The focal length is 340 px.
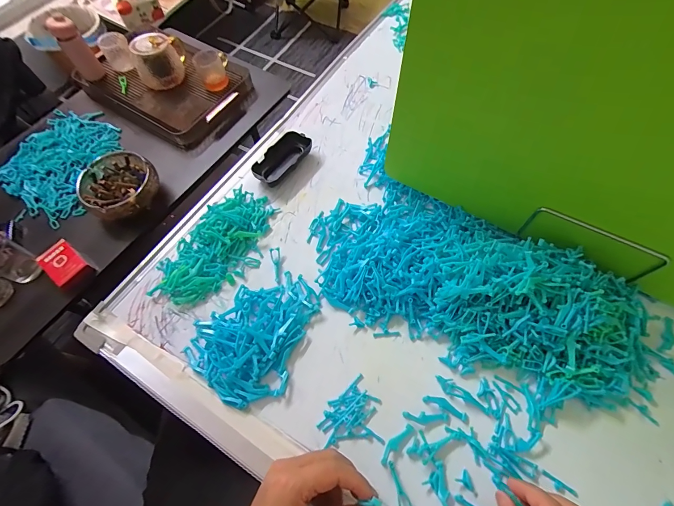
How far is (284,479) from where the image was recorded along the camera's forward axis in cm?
29.2

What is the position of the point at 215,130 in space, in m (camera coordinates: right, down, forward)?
(-0.273, -0.274, 0.759)

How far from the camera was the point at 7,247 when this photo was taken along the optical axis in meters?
0.617

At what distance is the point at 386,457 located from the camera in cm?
36.6

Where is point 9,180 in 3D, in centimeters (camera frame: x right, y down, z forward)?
(-68.9, -15.2, 71.2)

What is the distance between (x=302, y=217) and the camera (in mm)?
518

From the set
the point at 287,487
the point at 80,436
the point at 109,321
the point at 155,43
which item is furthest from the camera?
the point at 155,43

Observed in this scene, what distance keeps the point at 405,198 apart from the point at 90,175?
1.966ft

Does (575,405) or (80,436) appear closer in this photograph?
(575,405)

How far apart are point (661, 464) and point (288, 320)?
43.7 cm

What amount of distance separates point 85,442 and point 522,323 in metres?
0.735

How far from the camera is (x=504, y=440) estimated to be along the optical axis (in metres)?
0.373

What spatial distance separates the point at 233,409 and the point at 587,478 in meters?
0.389

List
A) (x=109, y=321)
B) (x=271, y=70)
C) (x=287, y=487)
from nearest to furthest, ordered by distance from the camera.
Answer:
(x=287, y=487) → (x=109, y=321) → (x=271, y=70)

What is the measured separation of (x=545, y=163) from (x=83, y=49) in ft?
3.188

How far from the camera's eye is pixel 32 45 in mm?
1094

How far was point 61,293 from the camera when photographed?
0.603 m

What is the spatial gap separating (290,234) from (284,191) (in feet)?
0.264

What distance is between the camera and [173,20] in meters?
1.303

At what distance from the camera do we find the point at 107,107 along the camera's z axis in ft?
2.587

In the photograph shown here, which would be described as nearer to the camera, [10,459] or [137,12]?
[10,459]

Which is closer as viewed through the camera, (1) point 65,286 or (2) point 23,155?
(1) point 65,286

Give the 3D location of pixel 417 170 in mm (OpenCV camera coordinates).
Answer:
(136, -141, 575)
